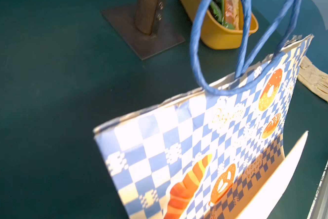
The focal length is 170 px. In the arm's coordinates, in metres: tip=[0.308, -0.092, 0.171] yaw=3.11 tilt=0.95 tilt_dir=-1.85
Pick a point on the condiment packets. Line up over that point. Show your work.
Condiment packets: pixel (228, 3)
Going straight down, the gripper lands at: (157, 214)
Error right in the picture ≈ 0.156 m
Error up in the picture ≈ 0.398 m
Picture right, in the arm's axes = (cos(yaw), sin(yaw)) = (cos(3.11), sin(3.11)) = (-1.000, 0.032)
Picture up, in the arm's axes = (-sin(yaw), cos(yaw)) = (-0.032, -1.000)
Move = error right * picture right + error up * picture up = 0.156 * (-1.000, 0.032) + 0.398 * (-0.032, -1.000) = (-0.169, -0.393) m
Target = tip + move = (0.308, -0.092) + (-0.169, -0.393) = (0.139, -0.485) m
Length of the move = sqrt((-0.169)^2 + (-0.393)^2) = 0.428 m
Lined up before the move (within 0.02 m)? 0.428 >= 0.02, so no
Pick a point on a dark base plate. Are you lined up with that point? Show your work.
Dark base plate: pixel (146, 34)
Going straight down, the gripper lands at: (157, 214)
Error right in the picture ≈ -0.015 m
Error up in the picture ≈ 0.321 m
Picture right, in the arm's axes = (cos(yaw), sin(yaw)) = (cos(3.11), sin(3.11)) = (-1.000, 0.032)
Picture up, in the arm's axes = (-sin(yaw), cos(yaw)) = (-0.032, -1.000)
Move = error right * picture right + error up * picture up = -0.015 * (-1.000, 0.032) + 0.321 * (-0.032, -1.000) = (0.005, -0.321) m
Target = tip + move = (0.308, -0.092) + (0.005, -0.321) = (0.313, -0.413) m
Length of the move = sqrt(0.005^2 + (-0.321)^2) = 0.321 m
Lined up (within 0.02 m)? 0.321 >= 0.02, so no
